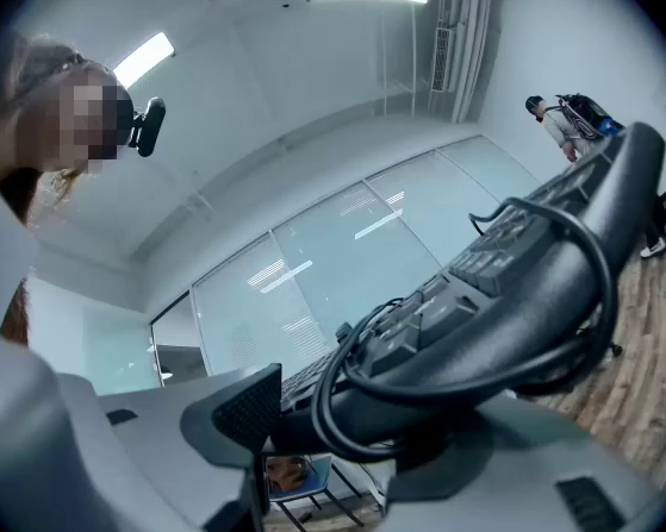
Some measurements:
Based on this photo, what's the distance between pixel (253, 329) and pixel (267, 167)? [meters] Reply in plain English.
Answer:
About 1.51 m.
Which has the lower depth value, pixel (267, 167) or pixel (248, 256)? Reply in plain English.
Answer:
Pretty sure it's pixel (248, 256).
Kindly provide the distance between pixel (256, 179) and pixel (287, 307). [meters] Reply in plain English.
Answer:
The distance is about 1.29 m.
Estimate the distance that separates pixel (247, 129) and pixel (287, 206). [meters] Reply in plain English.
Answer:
About 0.85 m, straight-line.
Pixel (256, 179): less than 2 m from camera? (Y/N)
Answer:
Y
